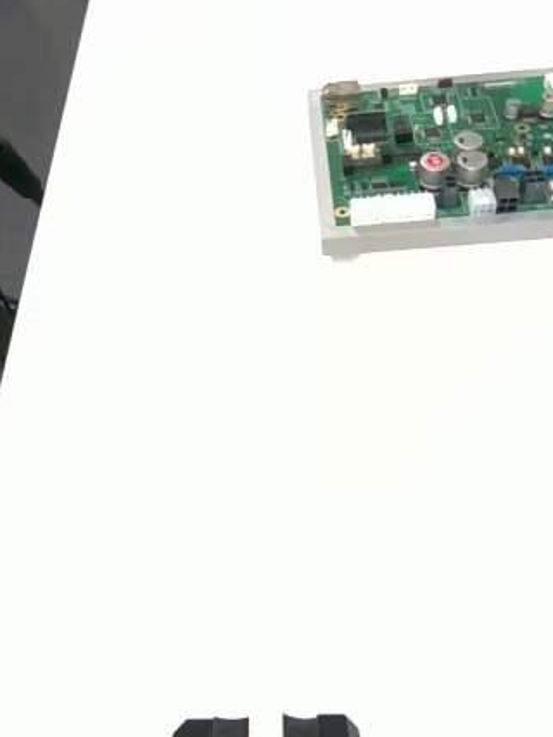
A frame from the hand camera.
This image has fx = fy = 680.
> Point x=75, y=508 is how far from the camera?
50.5 centimeters
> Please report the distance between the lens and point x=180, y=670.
42.4 centimeters
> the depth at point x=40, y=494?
51.3 centimeters
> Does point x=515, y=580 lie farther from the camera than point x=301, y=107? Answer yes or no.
No
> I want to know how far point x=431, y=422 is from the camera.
52.7 centimeters
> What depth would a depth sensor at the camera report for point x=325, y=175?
47.5 centimeters
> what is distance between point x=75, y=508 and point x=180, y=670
15.0 centimeters
